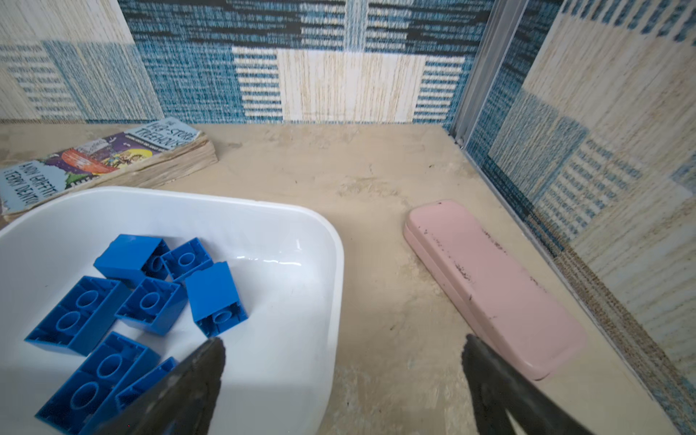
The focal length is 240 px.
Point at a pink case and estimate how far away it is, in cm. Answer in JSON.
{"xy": [513, 314], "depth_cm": 19.5}
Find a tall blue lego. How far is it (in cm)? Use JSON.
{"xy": [218, 311], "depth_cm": 18.5}
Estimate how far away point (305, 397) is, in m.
0.17
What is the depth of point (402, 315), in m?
0.22
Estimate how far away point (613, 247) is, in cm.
23.6
